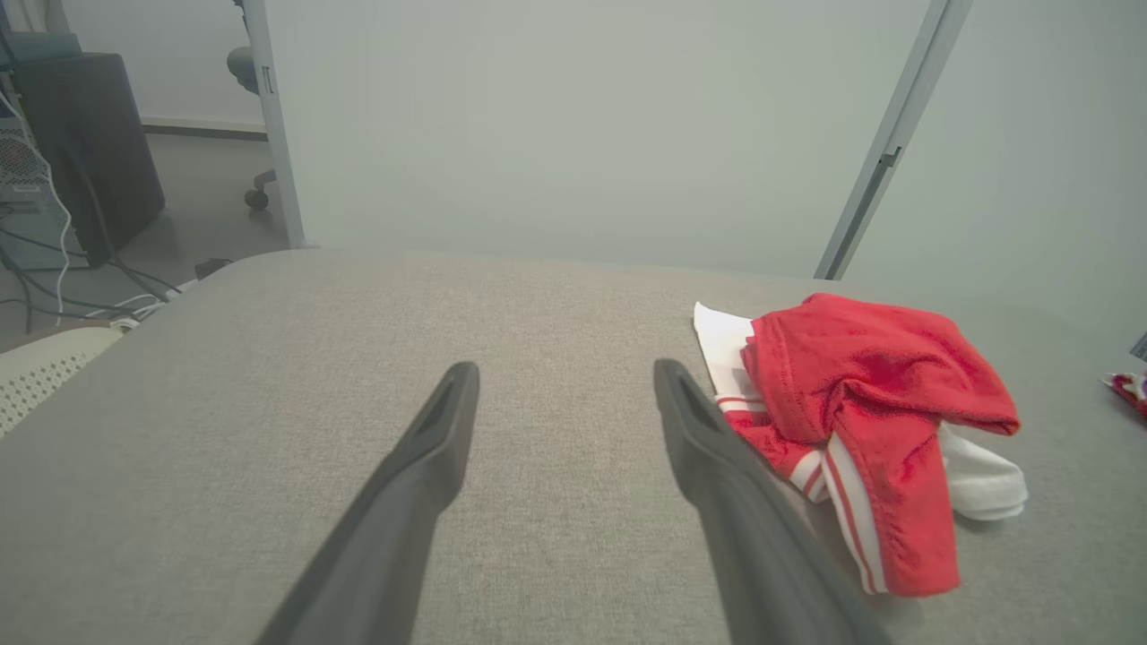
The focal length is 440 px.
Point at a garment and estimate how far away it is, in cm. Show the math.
Location: (846, 374)
Edge pixels: (786, 478), (960, 336)
Span in pixels = sqrt((960 - 786)^2 + (478 - 336)^2) = 225 px
Actual span: about 12.4 cm
Distance = focal length * actual span / span in pixels = 440 * 12.4 / 225 = 24.2 cm
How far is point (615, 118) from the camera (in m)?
0.683
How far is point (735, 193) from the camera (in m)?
0.765
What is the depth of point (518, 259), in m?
0.474
